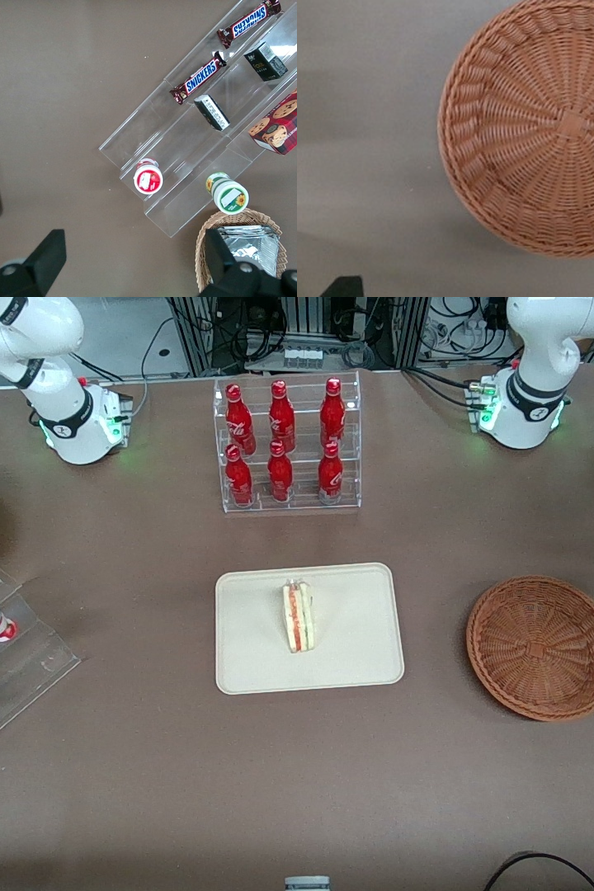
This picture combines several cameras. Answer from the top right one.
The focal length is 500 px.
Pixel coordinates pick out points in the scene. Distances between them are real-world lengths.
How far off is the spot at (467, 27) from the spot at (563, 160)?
about 0.193m
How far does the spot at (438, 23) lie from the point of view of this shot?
about 0.587m
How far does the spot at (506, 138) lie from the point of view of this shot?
about 0.582m
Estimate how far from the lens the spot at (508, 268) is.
about 0.621m
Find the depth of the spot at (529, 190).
about 0.585m
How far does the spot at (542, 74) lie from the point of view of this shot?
about 0.559m
